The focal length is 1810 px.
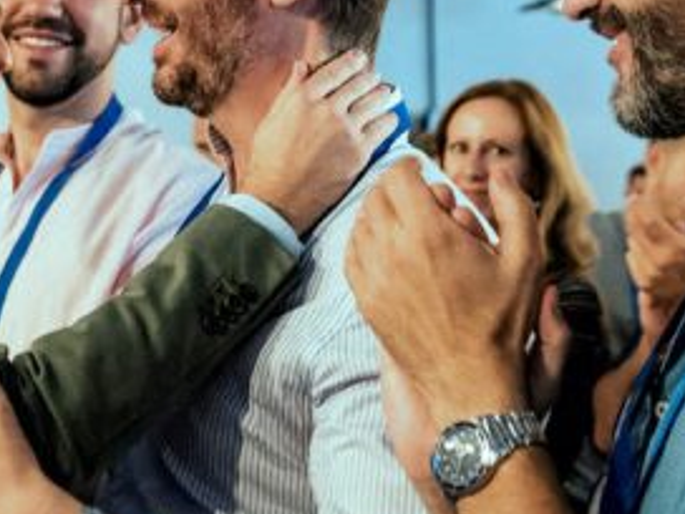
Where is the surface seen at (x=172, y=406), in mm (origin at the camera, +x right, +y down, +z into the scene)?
(-161, 142, 1709)

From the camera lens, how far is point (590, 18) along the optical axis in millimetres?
1470

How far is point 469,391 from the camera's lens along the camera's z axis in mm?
1320

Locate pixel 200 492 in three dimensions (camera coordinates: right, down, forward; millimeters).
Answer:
(-137, 226, 1732)

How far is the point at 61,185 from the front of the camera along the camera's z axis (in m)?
3.01

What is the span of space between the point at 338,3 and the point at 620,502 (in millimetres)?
811

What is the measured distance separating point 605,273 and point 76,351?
3257mm

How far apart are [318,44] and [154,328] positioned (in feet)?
1.60

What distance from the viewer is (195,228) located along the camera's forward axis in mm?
1724

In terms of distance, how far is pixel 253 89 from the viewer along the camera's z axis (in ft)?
6.53

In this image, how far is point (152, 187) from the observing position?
2.96 meters

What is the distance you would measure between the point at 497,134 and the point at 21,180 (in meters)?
1.49

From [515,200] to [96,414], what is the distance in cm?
45

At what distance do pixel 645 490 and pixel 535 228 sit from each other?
22cm

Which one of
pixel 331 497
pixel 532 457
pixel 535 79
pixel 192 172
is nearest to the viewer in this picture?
pixel 532 457

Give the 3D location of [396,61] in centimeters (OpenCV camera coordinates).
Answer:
(31, -112, 1045)

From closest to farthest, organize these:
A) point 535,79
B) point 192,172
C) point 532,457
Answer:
point 532,457 < point 192,172 < point 535,79

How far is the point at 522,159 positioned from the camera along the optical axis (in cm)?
427

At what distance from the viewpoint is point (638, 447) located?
55.0 inches

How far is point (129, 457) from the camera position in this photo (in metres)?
1.81

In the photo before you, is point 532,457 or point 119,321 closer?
point 532,457

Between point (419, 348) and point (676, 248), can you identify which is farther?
point (676, 248)

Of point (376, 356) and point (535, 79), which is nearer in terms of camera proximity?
point (376, 356)
